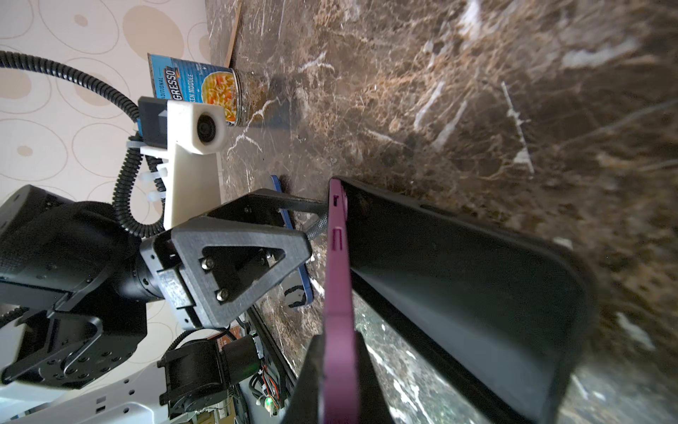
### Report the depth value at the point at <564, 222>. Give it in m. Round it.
0.08 m

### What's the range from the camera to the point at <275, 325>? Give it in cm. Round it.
38 cm

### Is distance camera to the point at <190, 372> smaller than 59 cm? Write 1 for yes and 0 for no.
1

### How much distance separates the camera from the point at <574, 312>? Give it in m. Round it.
0.08 m

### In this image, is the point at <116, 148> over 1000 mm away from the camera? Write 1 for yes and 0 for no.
0

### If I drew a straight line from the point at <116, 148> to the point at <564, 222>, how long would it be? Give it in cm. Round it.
71 cm

